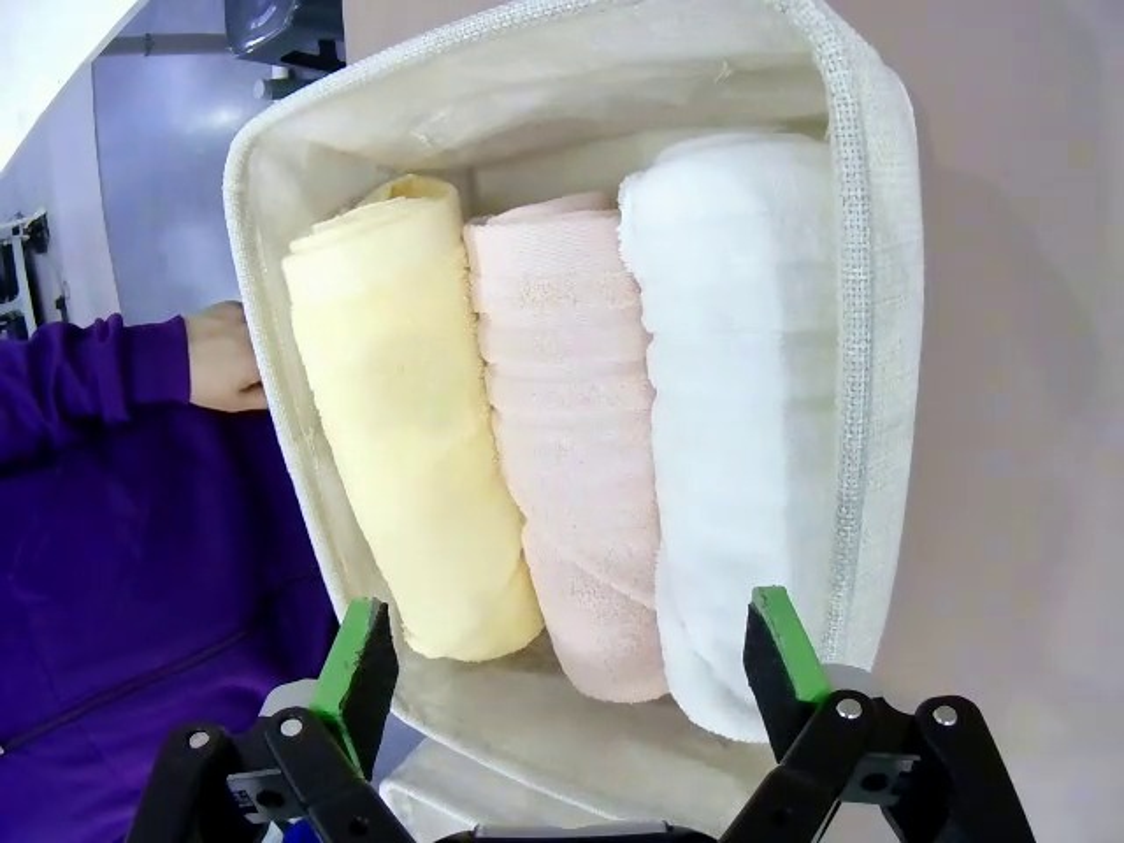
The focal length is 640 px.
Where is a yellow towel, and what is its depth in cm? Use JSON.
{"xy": [413, 431], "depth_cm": 23.9}
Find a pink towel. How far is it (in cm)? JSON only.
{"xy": [564, 424], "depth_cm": 22.9}
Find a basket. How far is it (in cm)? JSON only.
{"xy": [868, 318], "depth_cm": 11.7}
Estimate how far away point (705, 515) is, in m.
0.20
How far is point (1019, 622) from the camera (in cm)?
22.5
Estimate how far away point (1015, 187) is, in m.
0.18
